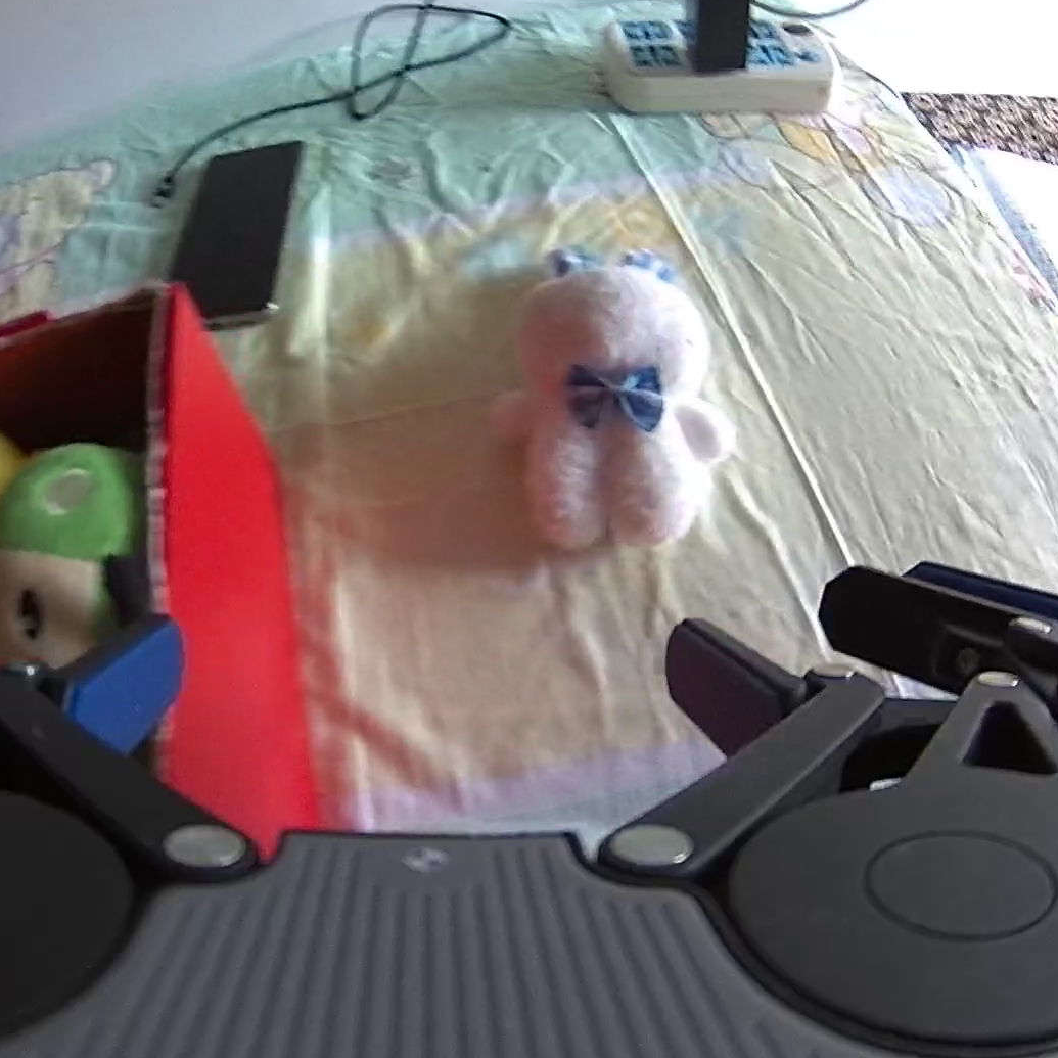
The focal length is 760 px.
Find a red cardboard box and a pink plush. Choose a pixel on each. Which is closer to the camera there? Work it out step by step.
Red cardboard box: pixel (115, 361), depth ≈ 26.2 cm
Pink plush: pixel (609, 416), depth ≈ 29.2 cm
Depths: 26.2 < 29.2
Closer: red cardboard box
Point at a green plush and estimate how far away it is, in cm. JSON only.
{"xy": [70, 513], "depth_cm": 19.1}
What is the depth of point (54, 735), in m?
0.078
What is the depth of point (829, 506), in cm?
29.7
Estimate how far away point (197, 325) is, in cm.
25.6
